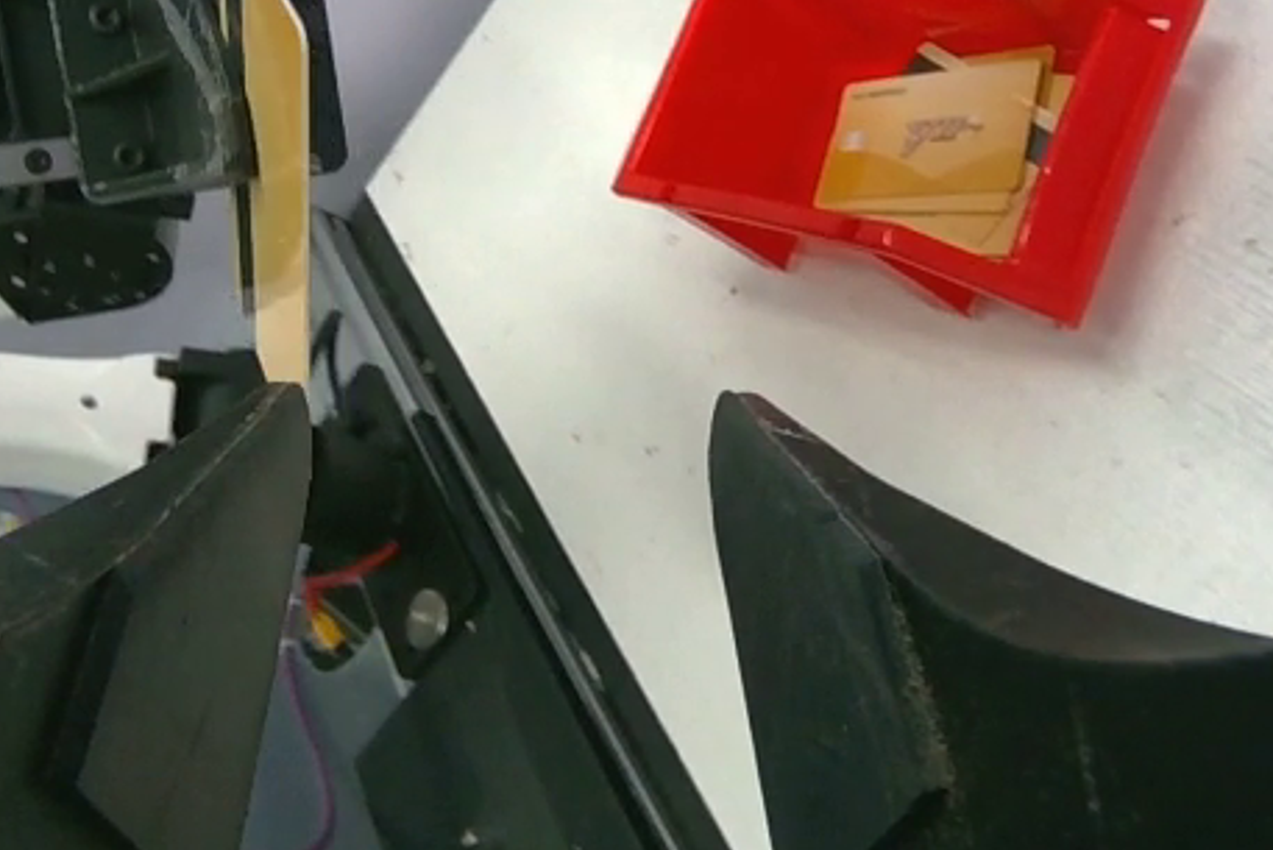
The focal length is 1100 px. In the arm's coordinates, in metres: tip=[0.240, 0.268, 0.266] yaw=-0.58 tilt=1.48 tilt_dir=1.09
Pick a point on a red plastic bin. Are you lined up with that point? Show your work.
Red plastic bin: pixel (798, 12)
Going straight down, the gripper lands at: (1219, 692)
Gap right in the picture ≈ -0.063 m
Gap up in the picture ≈ 0.279 m
Picture right, in the arm's axes = (cos(yaw), sin(yaw)) = (cos(-0.58), sin(-0.58)) = (0.836, -0.548)
Picture up, in the arm's axes = (-sin(yaw), cos(yaw)) = (0.548, 0.836)
Move = gap right * picture right + gap up * picture up = -0.063 * (0.836, -0.548) + 0.279 * (0.548, 0.836) = (0.100, 0.268) m
Target = tip + move = (0.240, 0.268) + (0.100, 0.268) = (0.340, 0.536) m
Distance to move = sqrt(0.100^2 + 0.268^2) = 0.286 m
Lined up (within 0.02 m)? 0.286 >= 0.02, so no
